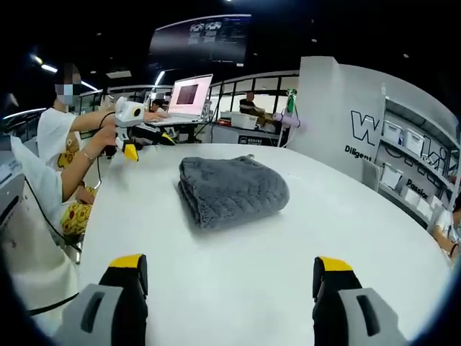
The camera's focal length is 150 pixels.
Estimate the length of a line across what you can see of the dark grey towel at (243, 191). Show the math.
True size ≈ 19.5 cm
Edge pixels: (182, 193), (288, 191)
Size in the image = sqrt((288 - 182)^2 + (193 - 191)^2) = 106 px
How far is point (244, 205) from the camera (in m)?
0.22
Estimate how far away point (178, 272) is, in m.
0.15
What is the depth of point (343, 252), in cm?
20.5
